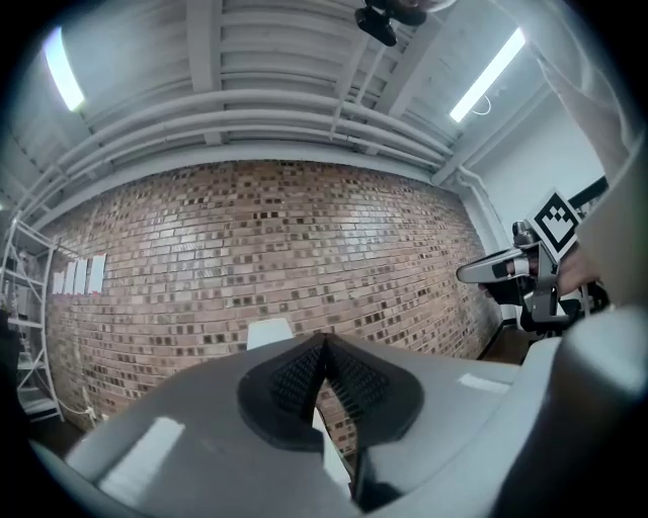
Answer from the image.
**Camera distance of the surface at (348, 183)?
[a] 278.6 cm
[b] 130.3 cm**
b

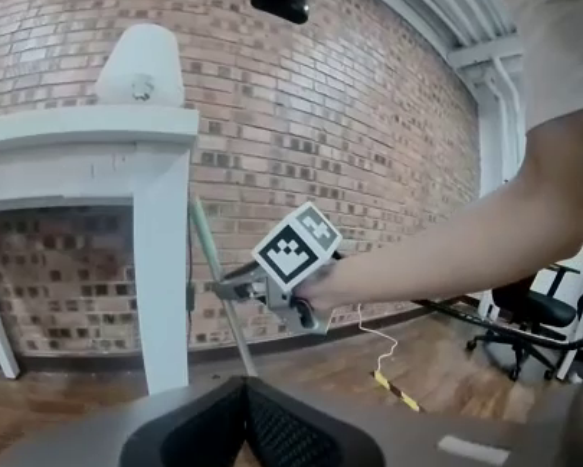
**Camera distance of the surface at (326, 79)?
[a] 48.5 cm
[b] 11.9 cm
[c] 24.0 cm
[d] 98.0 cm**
d

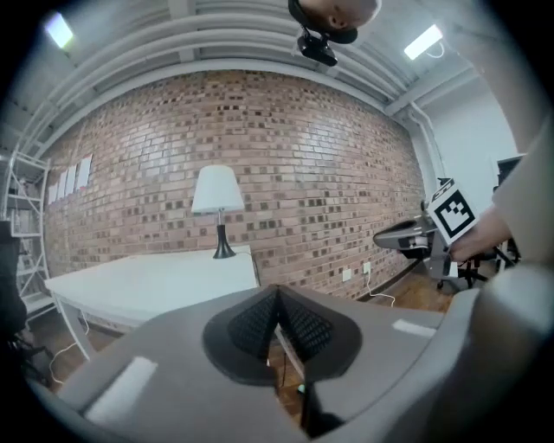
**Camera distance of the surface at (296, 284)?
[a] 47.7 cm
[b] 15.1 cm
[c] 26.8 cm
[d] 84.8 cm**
d

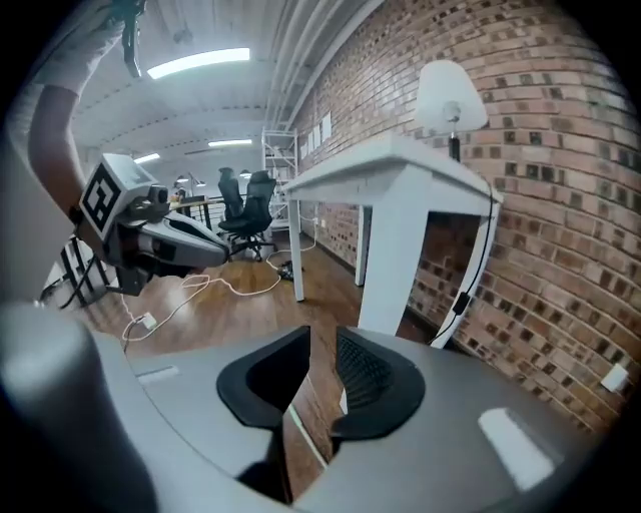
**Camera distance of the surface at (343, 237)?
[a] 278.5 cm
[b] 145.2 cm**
b

